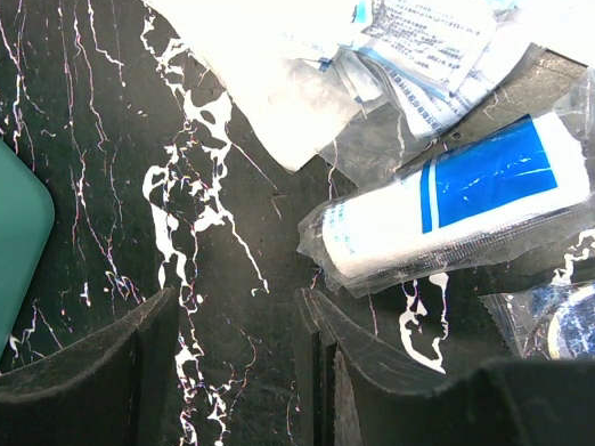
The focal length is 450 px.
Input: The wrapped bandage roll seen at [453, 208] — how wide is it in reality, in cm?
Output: roughly 3.4 centimetres
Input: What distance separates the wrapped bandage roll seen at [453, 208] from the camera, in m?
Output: 0.141 metres, roughly.
